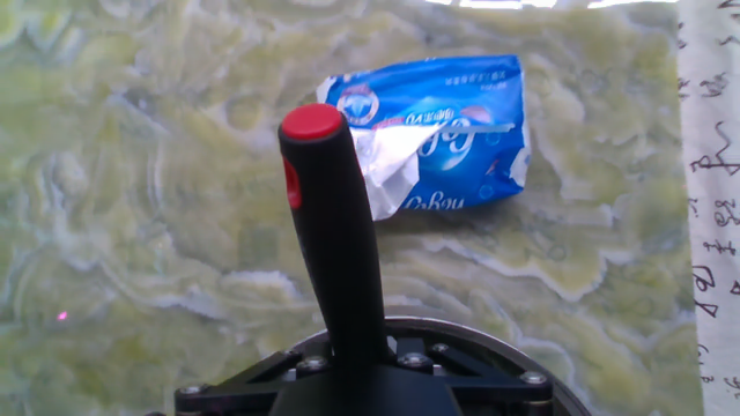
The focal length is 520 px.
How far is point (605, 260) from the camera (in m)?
0.40
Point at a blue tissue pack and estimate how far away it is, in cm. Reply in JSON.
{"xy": [458, 94], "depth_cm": 36.8}
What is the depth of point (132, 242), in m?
0.41
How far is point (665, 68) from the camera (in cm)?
39.9
